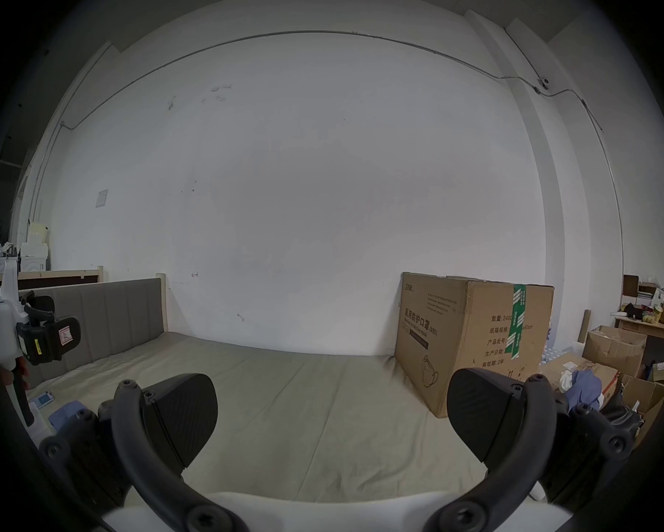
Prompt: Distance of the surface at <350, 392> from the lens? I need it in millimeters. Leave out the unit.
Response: 744

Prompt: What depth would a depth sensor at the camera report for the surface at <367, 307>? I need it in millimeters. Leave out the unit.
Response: 1150

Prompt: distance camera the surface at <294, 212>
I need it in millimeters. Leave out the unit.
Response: 1142

